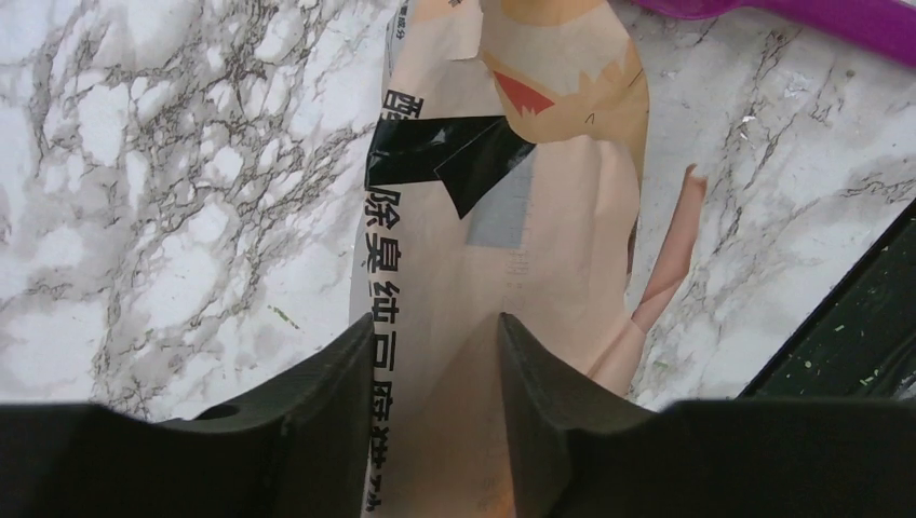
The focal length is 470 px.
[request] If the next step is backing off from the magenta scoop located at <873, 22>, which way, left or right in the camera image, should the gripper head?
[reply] left
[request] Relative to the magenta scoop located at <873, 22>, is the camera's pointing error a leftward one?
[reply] yes
